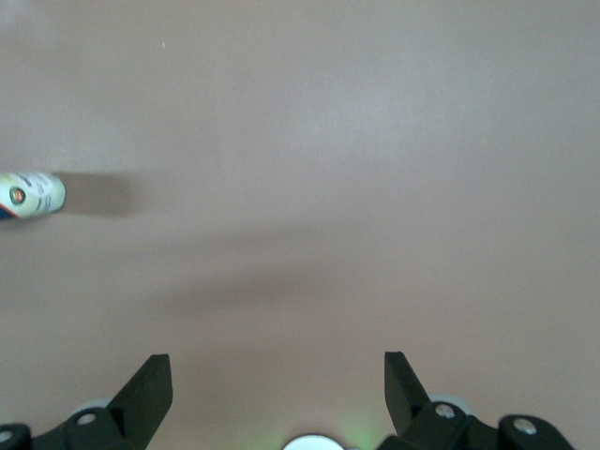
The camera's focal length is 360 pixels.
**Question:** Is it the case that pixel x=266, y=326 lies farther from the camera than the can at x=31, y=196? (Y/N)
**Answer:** Y

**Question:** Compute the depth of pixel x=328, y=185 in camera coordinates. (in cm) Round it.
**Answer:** Pixel x=328, y=185 sits about 64 cm away.

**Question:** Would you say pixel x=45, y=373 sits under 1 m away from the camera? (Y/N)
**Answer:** Y

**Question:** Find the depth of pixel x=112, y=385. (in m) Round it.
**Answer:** That's 0.73 m.

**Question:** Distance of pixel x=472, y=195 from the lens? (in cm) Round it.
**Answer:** It's roughly 63 cm from the lens.

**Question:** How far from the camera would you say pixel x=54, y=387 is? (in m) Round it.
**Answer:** I'd estimate 0.73 m.

